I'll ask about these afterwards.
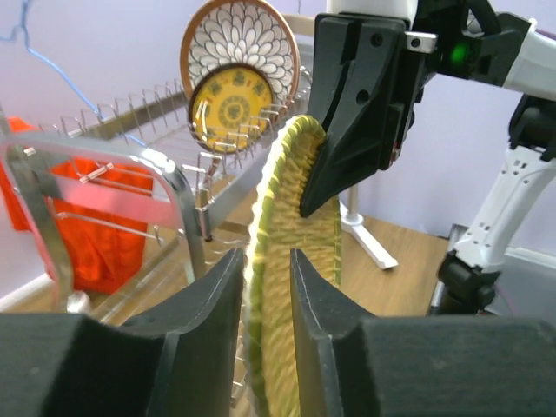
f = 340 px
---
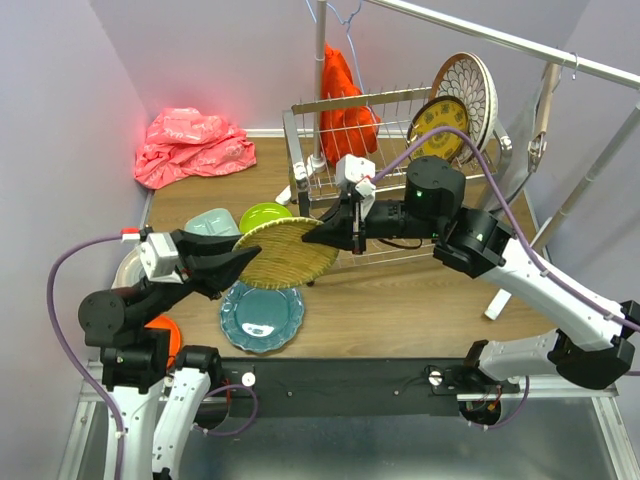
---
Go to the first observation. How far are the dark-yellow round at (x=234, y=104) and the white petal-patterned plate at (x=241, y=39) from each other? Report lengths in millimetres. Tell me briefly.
About 99 mm apart.

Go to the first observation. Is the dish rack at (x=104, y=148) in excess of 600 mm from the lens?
nope

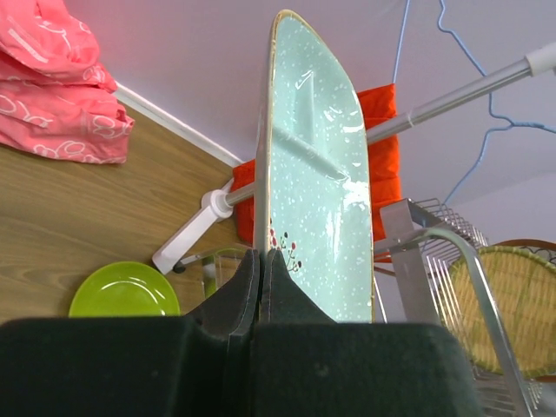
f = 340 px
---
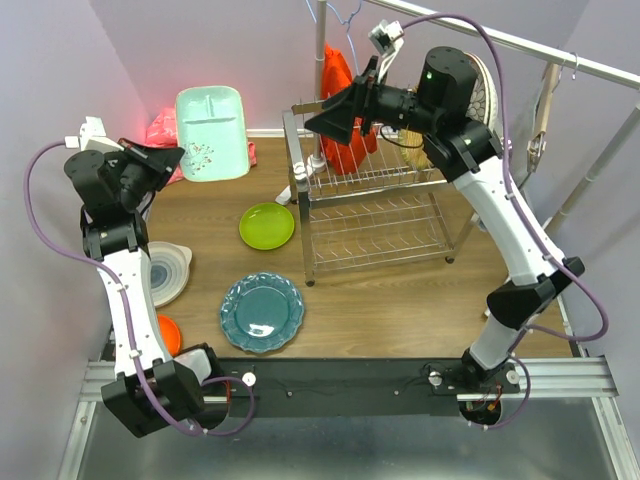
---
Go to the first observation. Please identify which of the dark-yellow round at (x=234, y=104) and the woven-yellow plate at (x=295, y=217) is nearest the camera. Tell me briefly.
The woven-yellow plate.

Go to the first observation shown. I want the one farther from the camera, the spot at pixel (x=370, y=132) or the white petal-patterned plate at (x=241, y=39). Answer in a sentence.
The white petal-patterned plate at (x=241, y=39) is farther.

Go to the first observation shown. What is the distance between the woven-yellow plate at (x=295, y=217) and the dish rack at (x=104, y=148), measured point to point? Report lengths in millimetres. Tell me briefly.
Estimated: 170 mm.

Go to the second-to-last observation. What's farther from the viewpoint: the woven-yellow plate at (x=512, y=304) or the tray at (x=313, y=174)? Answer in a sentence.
The woven-yellow plate sits farther back.

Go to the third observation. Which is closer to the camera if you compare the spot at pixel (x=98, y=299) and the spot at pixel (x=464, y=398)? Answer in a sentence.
Pretty sure it's the spot at pixel (x=464, y=398).

